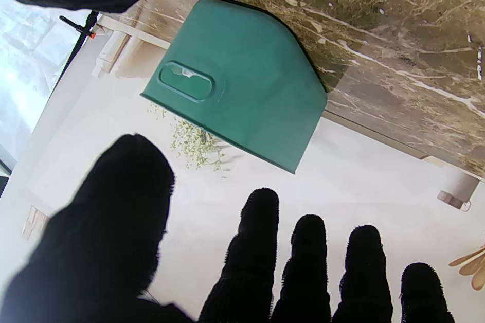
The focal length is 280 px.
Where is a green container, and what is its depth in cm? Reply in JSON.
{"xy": [235, 81], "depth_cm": 29.9}
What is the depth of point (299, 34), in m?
0.318
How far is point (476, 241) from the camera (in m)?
0.535
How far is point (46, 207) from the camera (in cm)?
89.8
